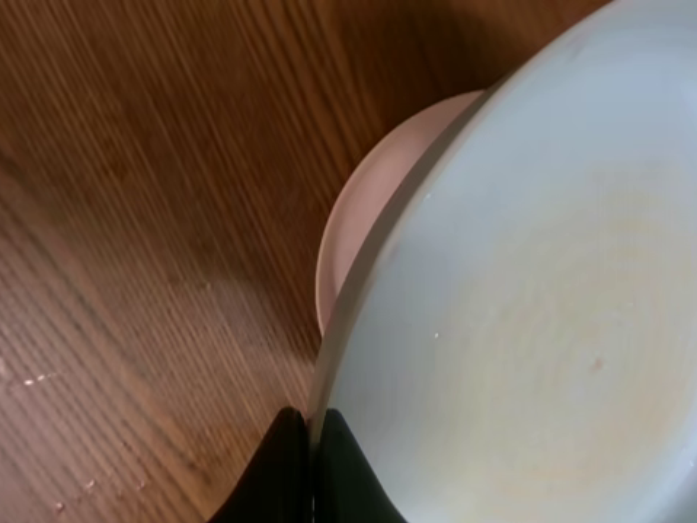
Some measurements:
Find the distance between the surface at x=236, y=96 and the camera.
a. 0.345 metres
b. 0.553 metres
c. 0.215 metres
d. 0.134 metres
c
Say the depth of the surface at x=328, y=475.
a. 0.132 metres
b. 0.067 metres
b
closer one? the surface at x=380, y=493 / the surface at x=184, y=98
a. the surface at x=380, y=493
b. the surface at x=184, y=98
a
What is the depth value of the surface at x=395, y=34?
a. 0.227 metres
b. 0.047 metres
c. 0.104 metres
a
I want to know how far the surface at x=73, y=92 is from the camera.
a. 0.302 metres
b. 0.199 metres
b
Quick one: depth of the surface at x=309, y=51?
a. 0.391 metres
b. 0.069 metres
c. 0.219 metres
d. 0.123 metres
c
